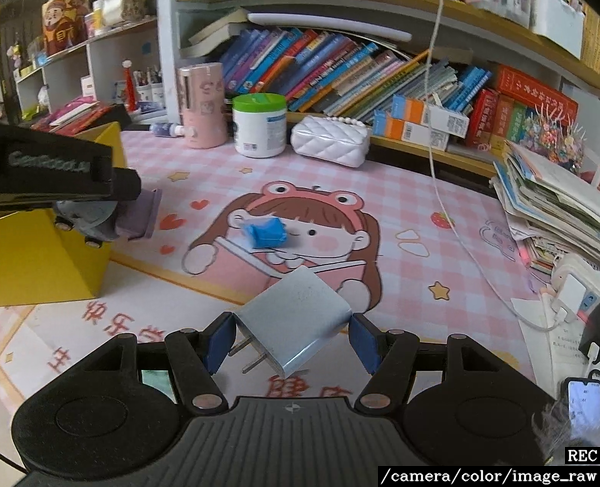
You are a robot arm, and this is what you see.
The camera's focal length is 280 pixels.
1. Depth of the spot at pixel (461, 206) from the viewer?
39.9 cm
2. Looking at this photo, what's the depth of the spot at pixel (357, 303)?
25.4 cm
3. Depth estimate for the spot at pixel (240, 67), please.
53.5 cm
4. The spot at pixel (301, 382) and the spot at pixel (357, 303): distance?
9.3 cm
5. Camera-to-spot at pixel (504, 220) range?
38.5 cm
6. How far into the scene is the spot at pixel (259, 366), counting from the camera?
20.2 cm
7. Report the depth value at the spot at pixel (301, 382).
19.4 cm
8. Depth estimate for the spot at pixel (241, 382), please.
19.1 cm
